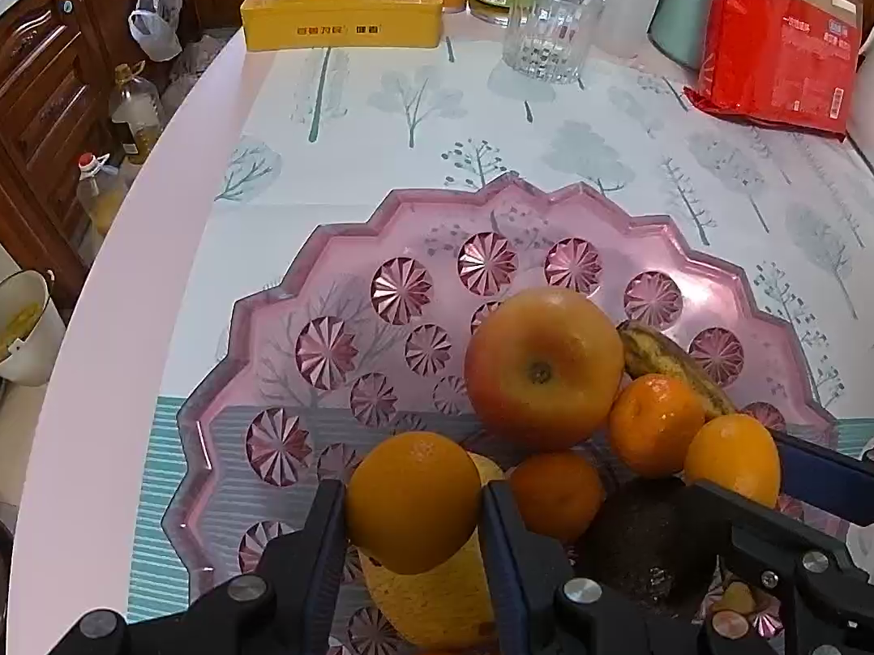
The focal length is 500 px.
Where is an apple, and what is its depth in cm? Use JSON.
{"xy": [546, 357], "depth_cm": 18.0}
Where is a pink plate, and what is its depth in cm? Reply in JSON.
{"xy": [343, 357], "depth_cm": 20.4}
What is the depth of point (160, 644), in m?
0.068
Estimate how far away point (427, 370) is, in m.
0.225
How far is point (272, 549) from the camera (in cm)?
9.2
